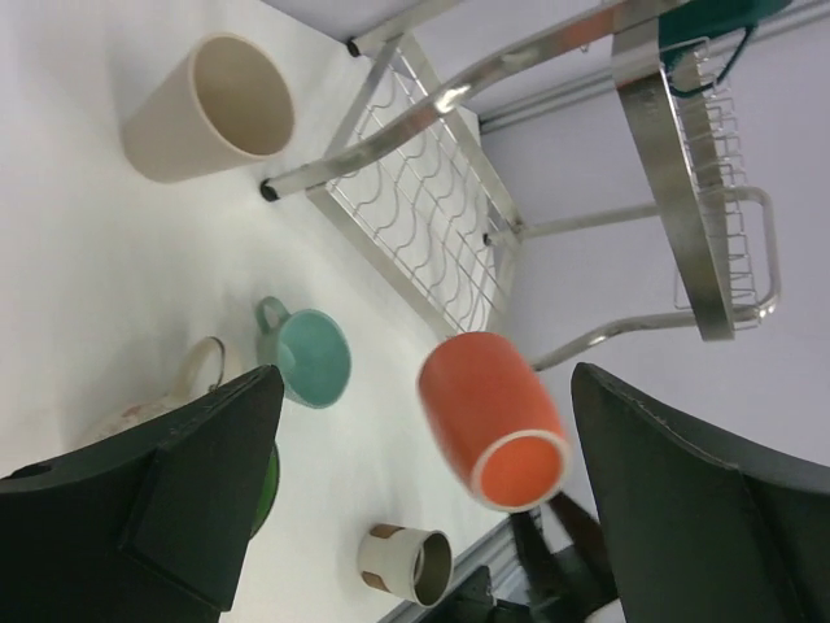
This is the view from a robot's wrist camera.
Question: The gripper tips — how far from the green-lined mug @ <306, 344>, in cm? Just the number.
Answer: 38.2

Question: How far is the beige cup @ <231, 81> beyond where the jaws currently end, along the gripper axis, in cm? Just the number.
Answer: 30.3

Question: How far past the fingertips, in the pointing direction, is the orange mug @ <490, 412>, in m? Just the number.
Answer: 0.059

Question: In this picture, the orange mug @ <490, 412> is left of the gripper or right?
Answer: right

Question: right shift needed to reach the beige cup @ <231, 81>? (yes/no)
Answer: no

